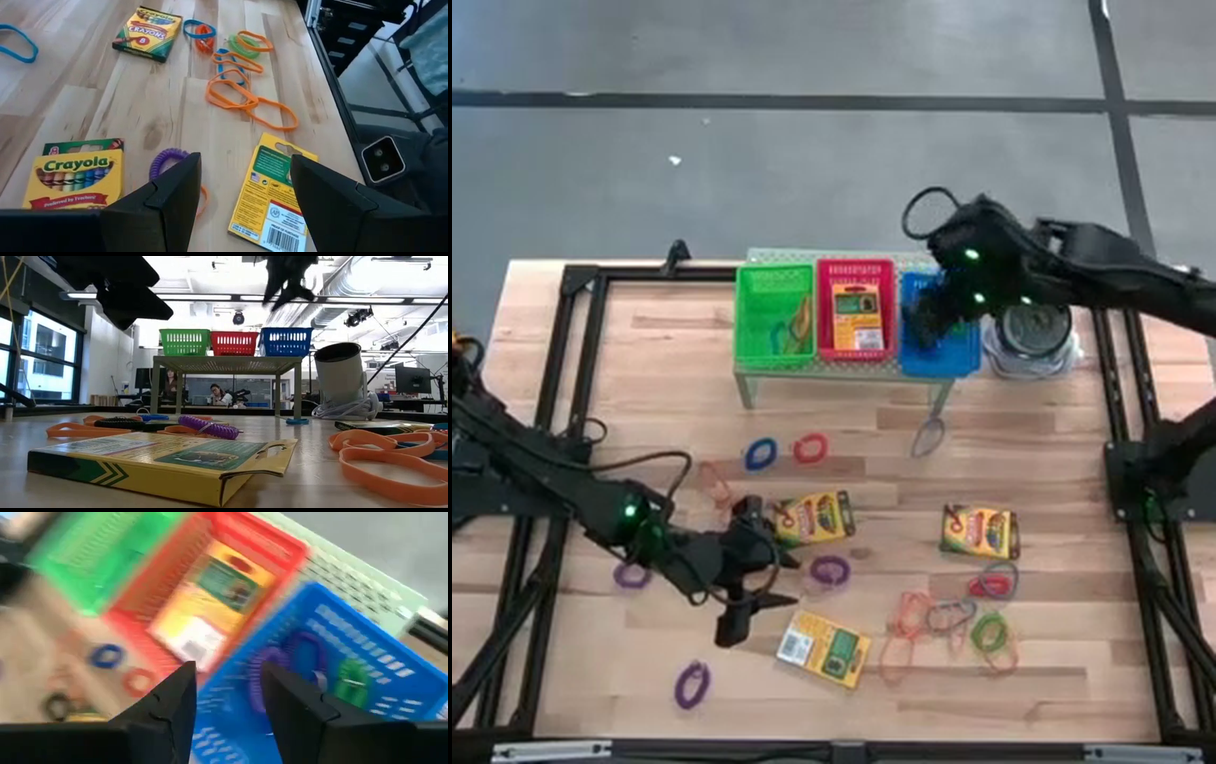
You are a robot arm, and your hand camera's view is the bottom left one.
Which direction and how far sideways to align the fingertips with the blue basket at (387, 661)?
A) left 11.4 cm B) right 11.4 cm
B)
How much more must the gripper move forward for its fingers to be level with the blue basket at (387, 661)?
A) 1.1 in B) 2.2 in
B)
